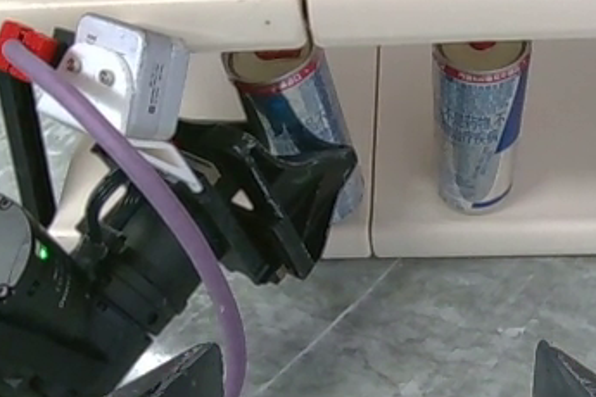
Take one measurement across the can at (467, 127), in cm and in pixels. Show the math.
True size ≈ 4.9 cm
Edges: (436, 127), (519, 127)
Size in the image = 519 − 436 = 83 px
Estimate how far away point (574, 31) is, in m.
0.282
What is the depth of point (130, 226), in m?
0.310
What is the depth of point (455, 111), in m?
0.380
